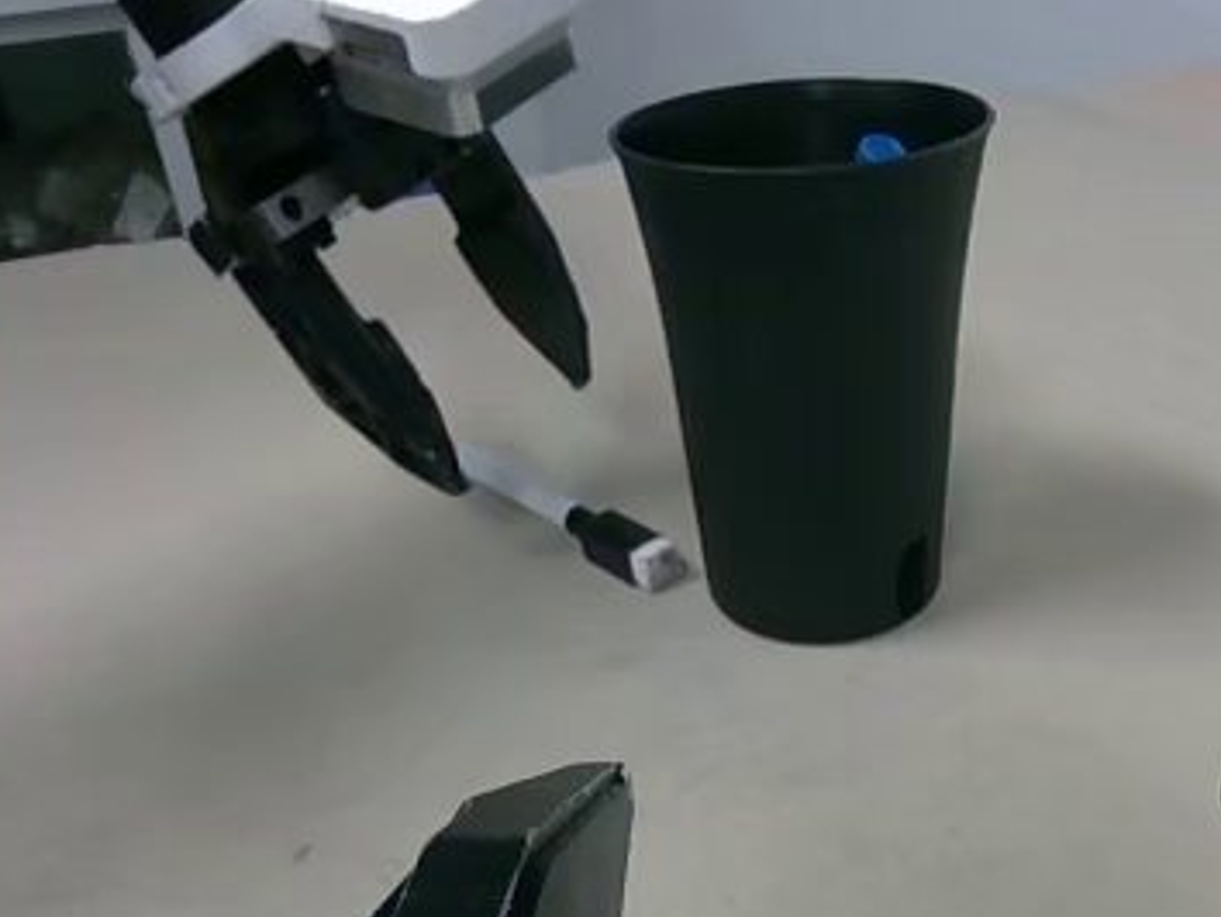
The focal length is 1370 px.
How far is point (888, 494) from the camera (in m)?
0.288
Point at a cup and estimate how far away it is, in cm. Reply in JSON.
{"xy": [808, 349], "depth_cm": 26.2}
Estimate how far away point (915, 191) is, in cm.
24.9
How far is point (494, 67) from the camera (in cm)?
24.7
